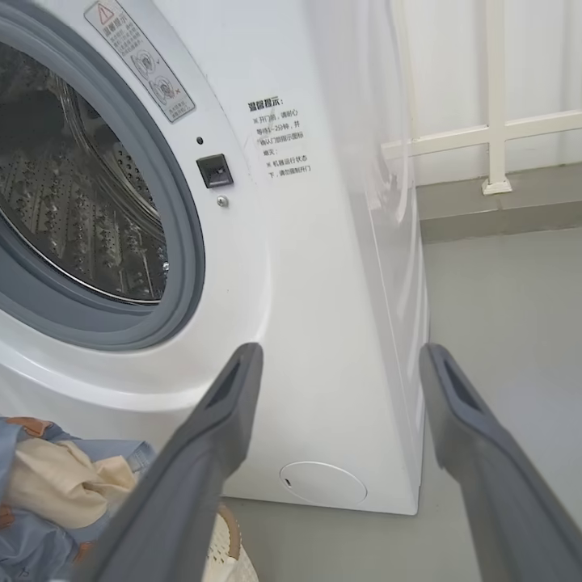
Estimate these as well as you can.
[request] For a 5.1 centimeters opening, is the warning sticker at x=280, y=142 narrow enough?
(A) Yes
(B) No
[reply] (A)
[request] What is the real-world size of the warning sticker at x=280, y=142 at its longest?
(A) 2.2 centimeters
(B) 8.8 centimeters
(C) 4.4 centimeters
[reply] (C)
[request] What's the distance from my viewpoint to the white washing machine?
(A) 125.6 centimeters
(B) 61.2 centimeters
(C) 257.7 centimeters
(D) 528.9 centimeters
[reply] (B)
